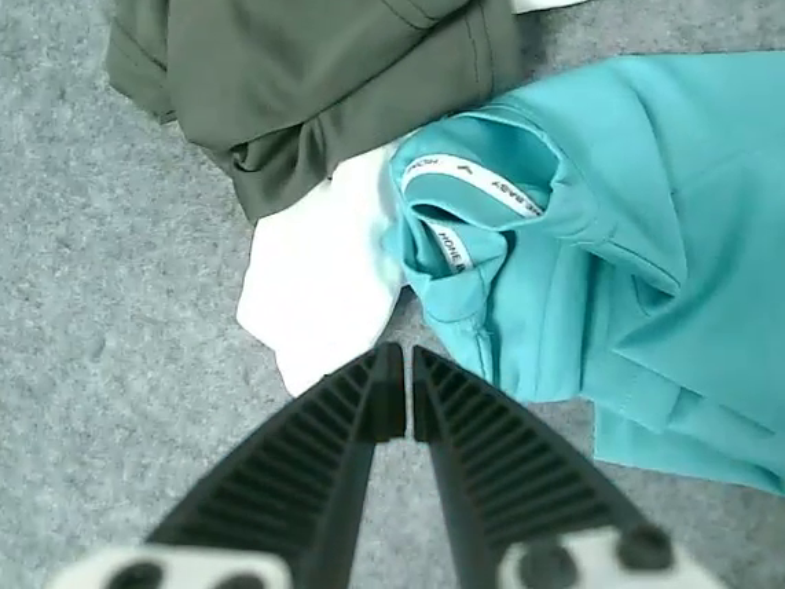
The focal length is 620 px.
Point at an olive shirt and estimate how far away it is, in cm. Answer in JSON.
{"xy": [304, 40], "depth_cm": 21.9}
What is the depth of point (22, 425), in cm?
28.8
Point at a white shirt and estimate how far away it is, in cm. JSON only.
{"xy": [323, 286], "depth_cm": 24.7}
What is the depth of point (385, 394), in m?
0.118
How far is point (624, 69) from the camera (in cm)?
24.5
